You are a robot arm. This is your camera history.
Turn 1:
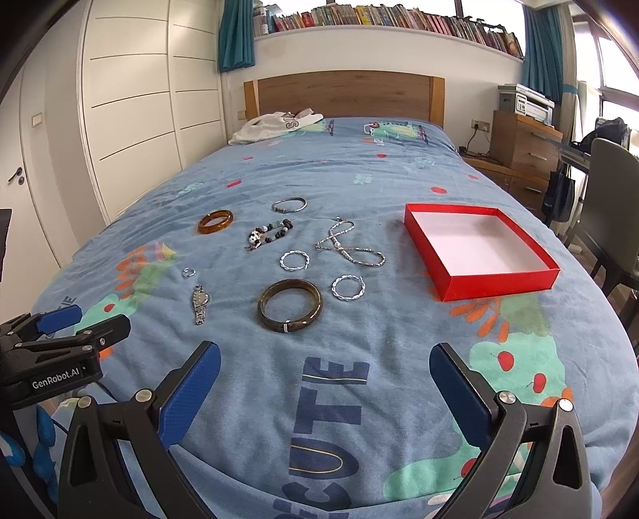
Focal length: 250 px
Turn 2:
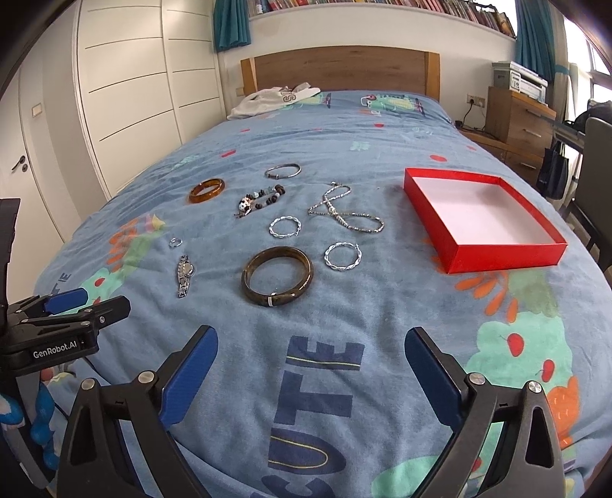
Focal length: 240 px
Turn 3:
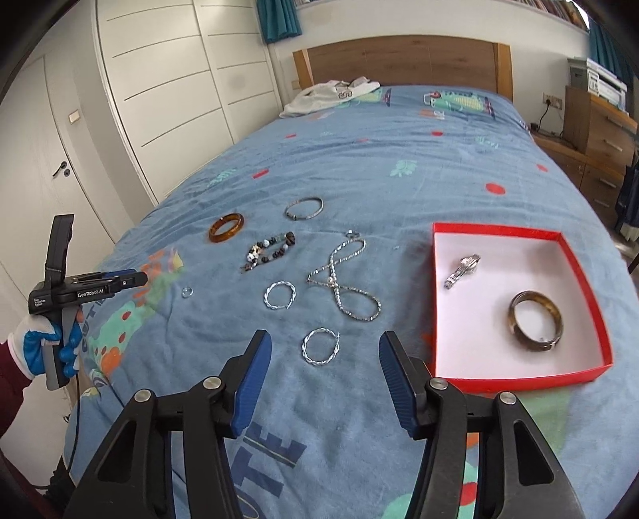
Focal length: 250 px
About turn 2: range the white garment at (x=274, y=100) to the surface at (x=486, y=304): 1564 millimeters
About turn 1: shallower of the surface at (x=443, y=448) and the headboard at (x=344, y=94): the surface at (x=443, y=448)
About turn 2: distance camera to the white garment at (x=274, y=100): 1246 millimeters
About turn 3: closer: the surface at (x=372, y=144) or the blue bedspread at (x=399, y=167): the blue bedspread at (x=399, y=167)
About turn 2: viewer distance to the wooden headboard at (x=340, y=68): 1328 millimeters
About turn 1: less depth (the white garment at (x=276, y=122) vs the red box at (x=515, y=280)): the red box
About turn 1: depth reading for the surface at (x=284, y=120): 1341 millimeters
